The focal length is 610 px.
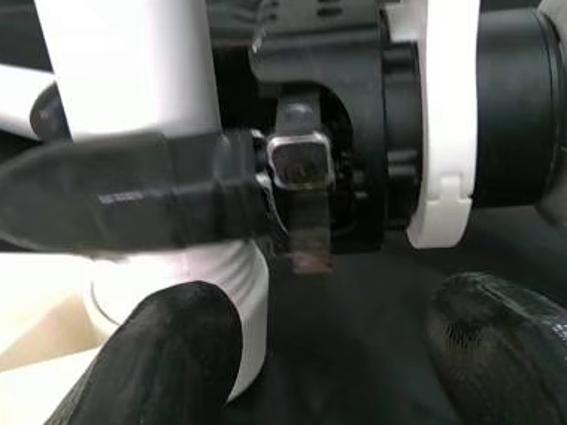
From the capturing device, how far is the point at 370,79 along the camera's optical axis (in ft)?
0.398

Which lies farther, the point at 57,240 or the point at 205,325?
the point at 57,240

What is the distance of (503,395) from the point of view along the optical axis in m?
0.072

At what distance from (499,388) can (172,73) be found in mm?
89

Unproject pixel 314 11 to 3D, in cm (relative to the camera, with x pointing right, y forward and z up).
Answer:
(0.7, 13.1, 4.2)

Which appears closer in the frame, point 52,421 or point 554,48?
point 52,421

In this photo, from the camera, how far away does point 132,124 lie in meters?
0.131

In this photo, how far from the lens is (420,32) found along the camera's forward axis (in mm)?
121

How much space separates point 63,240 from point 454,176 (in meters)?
0.085

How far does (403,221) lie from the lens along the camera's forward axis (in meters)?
0.134

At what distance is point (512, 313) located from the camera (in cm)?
7.5

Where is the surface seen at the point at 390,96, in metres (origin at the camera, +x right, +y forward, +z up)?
(0.021, 0.123, 0.023)

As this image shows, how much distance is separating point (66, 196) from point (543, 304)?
0.312 feet

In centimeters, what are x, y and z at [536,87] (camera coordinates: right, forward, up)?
(5.1, 12.4, 2.5)

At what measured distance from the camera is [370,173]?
0.407ft

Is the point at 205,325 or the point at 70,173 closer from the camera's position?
the point at 205,325

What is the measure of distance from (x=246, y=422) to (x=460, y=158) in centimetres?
12.3

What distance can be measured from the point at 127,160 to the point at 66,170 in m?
0.014

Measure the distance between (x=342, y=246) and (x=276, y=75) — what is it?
1.62 inches

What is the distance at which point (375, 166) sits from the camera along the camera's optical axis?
123mm

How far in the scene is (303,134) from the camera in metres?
0.115
